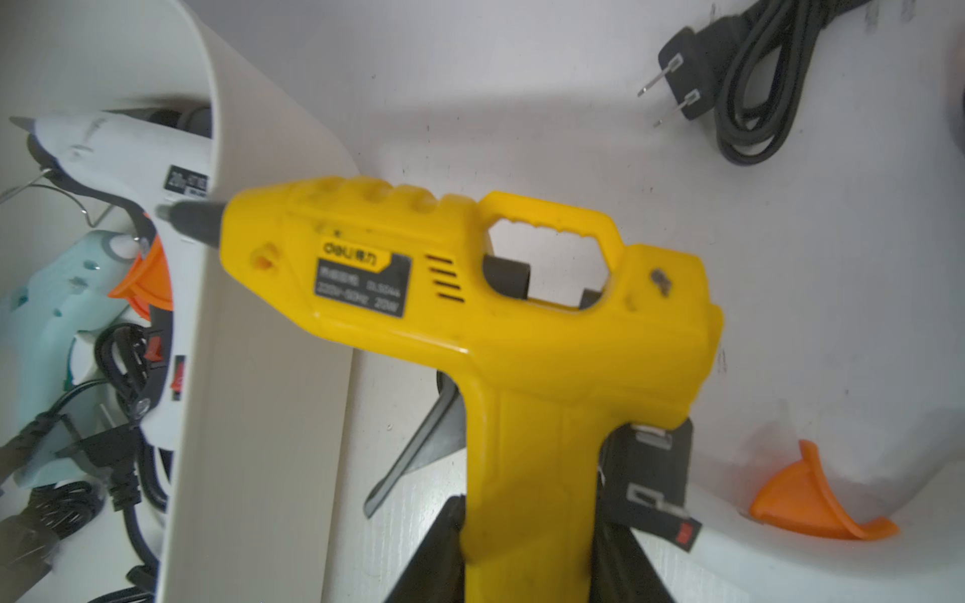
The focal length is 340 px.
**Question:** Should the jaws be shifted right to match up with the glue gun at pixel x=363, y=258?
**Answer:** No

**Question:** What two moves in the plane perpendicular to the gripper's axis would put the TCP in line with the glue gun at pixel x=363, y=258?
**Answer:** Left: 3.1 cm, then up: 6.5 cm

